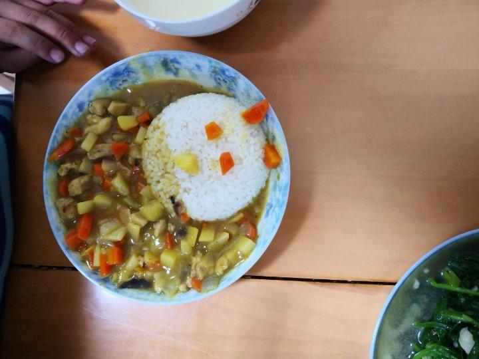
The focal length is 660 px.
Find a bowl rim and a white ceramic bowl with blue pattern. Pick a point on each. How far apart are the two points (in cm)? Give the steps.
Bowl rim: pixel (88, 271), depth ≈ 56.5 cm
White ceramic bowl with blue pattern: pixel (207, 79), depth ≈ 59.1 cm
Difference in the image plane ≈ 19.6 cm
Depth difference = 59.1 − 56.5 = 2.6 cm
Distance = √(difference in the image plane² + depth difference²) = √(19.6² + 2.6²) = 19.8 cm
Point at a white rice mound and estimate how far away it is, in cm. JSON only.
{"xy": [194, 141], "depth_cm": 59.0}
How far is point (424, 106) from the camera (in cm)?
59.2
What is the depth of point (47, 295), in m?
0.608
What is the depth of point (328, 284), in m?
0.589
